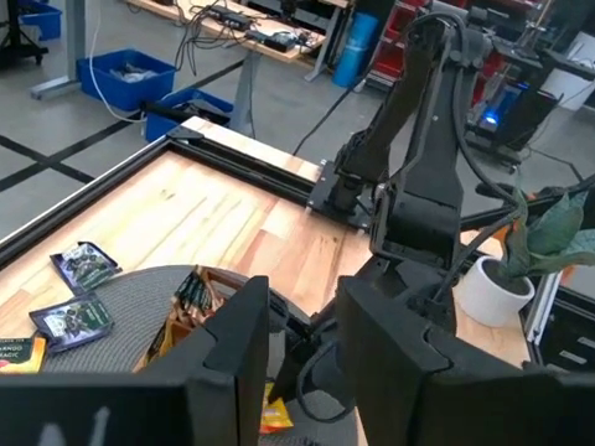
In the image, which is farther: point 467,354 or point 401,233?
point 401,233

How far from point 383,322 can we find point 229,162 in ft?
2.487

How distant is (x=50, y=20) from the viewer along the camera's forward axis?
294.3 centimetres

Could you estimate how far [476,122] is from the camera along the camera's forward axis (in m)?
3.902

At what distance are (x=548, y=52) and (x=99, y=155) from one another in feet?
11.933

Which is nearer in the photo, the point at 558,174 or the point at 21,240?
the point at 21,240

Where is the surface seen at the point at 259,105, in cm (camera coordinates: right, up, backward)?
(-31.9, 96.9, -331.8)

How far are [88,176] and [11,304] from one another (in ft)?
5.765

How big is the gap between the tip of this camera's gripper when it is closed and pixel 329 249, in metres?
0.600

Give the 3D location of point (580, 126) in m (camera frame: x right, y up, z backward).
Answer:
(3.418, 1.163, -5.092)

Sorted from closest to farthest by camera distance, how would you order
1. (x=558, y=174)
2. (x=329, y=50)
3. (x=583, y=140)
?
(x=558, y=174), (x=329, y=50), (x=583, y=140)

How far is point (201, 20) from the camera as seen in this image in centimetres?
190.9

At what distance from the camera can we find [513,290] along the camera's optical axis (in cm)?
66.3

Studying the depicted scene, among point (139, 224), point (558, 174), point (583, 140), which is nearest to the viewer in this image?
point (139, 224)

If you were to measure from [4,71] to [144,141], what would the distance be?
116.5 cm

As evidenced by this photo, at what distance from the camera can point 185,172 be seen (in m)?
0.755

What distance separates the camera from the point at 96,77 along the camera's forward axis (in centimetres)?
249.7

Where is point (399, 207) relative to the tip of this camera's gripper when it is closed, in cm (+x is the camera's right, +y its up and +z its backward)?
(8.9, 3.4, -25.8)

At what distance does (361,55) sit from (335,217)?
3964mm

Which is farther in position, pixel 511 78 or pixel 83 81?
pixel 511 78

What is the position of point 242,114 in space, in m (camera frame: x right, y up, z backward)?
(-0.338, 0.655, -2.417)

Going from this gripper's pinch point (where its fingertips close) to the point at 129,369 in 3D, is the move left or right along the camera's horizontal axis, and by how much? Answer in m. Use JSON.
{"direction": "left", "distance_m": 0.186}

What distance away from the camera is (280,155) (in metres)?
0.916

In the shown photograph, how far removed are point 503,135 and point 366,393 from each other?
4.273m

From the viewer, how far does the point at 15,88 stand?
2.422 metres

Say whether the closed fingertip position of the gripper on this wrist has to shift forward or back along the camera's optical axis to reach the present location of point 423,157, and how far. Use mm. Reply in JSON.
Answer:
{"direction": "forward", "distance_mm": 277}

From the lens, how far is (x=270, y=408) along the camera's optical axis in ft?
1.392
